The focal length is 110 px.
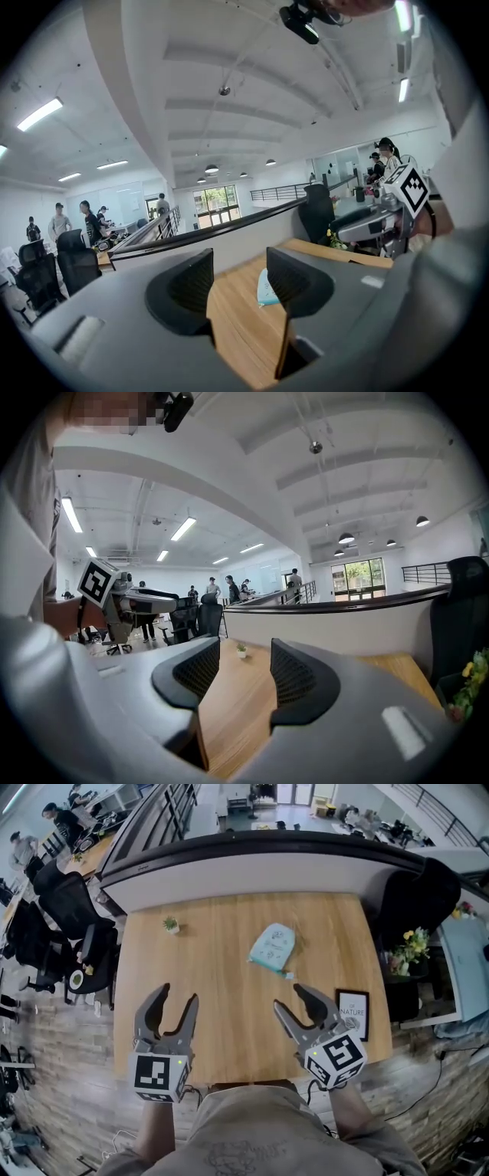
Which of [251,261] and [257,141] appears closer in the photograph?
[251,261]

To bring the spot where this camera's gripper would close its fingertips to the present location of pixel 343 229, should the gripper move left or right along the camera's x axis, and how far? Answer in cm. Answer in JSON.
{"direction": "right", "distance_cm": 17.0}

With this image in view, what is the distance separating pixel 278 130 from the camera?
510.4 centimetres

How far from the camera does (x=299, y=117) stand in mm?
4087

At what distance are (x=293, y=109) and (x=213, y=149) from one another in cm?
402.4

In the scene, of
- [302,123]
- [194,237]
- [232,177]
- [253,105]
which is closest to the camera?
[194,237]

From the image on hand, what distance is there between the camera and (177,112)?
8.764 feet

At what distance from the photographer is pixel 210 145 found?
5.031m

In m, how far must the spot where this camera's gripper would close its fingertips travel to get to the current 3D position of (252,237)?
0.707

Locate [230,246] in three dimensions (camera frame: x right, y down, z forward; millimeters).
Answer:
(-68, 330, 688)

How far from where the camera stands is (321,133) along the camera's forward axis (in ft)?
14.095

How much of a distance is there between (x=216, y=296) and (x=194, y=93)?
12.000 ft

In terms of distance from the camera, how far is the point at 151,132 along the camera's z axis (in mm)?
1226

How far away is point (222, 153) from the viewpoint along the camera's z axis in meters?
6.054

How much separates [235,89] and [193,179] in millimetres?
6200

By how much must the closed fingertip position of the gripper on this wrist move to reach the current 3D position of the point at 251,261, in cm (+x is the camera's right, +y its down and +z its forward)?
(6.3, 40.0, 59.6)

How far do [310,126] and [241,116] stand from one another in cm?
349.2

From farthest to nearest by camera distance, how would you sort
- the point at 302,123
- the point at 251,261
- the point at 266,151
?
the point at 266,151 > the point at 302,123 > the point at 251,261

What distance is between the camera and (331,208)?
1030mm

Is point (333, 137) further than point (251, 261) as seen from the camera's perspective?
Yes

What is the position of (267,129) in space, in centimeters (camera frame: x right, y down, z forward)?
(124.2, -299.2, 489.9)

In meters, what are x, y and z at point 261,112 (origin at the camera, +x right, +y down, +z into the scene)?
(0.740, -2.919, 3.623)

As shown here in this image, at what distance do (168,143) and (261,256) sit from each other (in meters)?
4.892

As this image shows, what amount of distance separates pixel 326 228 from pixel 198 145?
5375mm

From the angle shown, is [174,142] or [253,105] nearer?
[253,105]

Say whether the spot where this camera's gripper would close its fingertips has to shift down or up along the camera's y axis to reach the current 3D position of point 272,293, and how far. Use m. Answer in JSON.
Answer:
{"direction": "down", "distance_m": 0.375}

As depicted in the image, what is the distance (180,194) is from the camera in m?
7.187
